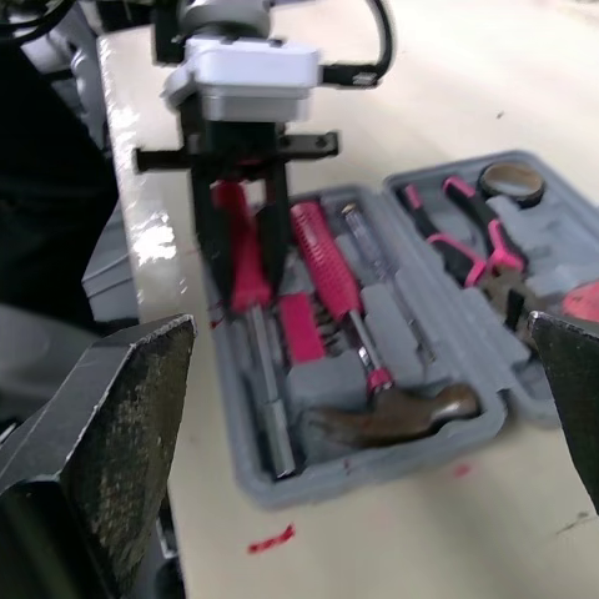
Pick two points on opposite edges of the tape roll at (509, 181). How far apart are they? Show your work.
Actual size ≈ 4.4 cm
Edge pixels: (480, 172), (545, 192)
Size in the image = √((545 − 480)² + (192 − 172)²) = 68 px
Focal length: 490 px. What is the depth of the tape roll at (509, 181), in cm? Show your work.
Depth = focal length × actual size ÷ size in the image = 490 × 4.4 ÷ 68 = 31.7 cm
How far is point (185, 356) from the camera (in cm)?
9.6
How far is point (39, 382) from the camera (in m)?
0.345
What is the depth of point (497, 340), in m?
0.242
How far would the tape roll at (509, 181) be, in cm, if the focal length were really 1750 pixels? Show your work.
Depth = focal length × actual size ÷ size in the image = 1750 × 4.4 ÷ 68 = 113.2 cm
